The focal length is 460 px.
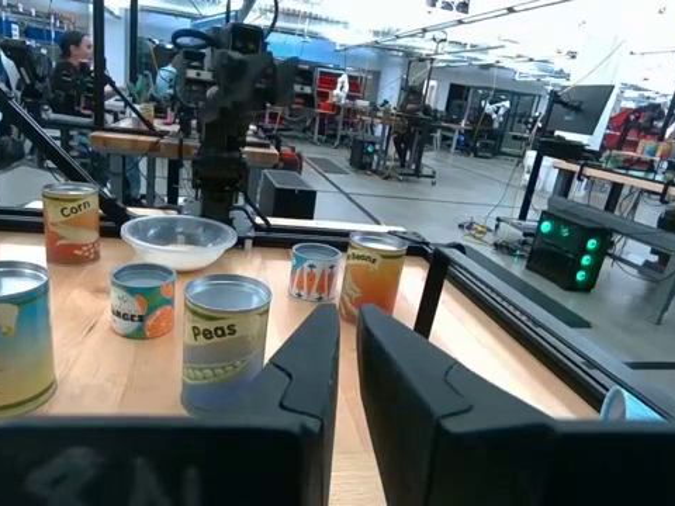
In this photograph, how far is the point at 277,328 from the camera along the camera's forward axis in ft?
1.649

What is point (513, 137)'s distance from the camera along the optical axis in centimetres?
542.8

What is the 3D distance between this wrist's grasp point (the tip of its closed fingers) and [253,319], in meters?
0.234

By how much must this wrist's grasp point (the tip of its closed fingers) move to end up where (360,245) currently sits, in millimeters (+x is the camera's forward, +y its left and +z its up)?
(411, -23, 27)

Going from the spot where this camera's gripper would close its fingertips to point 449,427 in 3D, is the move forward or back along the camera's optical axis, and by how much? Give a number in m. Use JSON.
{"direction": "back", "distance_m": 0.050}

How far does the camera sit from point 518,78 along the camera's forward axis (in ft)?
17.124

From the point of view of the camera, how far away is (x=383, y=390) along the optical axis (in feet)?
0.285

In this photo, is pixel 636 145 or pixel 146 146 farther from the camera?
pixel 636 145

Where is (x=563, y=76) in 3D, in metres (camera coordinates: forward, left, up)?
(5.069, -2.426, 1.907)

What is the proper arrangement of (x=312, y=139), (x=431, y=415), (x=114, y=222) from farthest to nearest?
(x=312, y=139), (x=114, y=222), (x=431, y=415)

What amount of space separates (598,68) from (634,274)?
1868 millimetres

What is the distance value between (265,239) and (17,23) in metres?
4.753

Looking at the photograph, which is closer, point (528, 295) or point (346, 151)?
point (528, 295)

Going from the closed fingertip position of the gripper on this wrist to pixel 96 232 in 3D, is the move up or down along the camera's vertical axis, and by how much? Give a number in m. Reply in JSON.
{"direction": "up", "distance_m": 0.045}

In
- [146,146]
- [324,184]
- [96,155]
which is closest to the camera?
[146,146]

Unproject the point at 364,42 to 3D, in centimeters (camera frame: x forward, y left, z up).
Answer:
(507.7, -29.7, 233.7)

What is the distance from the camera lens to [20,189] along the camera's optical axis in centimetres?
296.1

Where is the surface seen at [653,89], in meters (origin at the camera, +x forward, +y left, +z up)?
(4.380, -2.899, 1.511)

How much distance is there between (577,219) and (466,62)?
8.729 feet

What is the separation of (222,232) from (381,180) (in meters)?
4.693

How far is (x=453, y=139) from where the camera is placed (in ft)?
17.846

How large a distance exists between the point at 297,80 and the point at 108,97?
198.1 centimetres

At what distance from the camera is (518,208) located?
452.8 centimetres

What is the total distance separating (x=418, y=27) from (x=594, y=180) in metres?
2.709

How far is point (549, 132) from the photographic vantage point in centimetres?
368.3

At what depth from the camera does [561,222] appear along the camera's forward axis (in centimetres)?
342.8

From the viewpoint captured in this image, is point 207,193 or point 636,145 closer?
point 207,193
